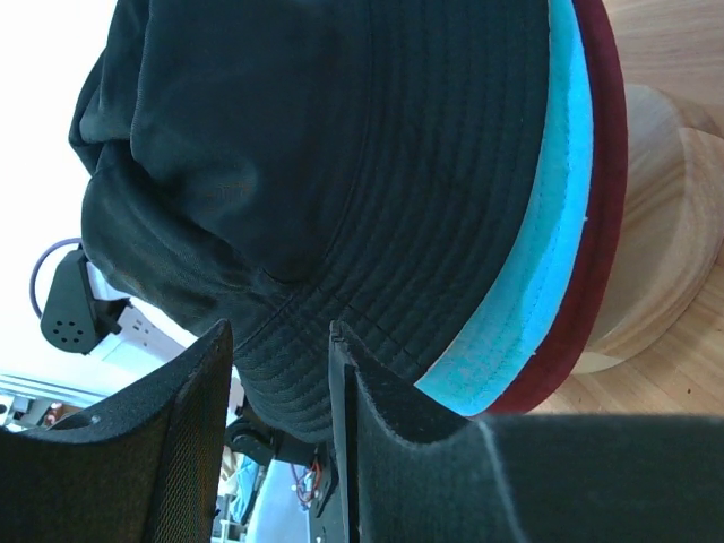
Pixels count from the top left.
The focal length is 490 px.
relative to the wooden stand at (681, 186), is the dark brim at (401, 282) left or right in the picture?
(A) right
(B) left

B

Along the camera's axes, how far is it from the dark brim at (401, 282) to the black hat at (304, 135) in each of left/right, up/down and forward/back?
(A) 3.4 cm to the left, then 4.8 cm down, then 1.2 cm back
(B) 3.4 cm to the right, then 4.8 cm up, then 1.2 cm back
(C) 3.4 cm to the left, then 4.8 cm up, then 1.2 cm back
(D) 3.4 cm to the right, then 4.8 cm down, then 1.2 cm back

C

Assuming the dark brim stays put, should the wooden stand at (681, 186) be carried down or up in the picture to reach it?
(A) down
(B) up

A

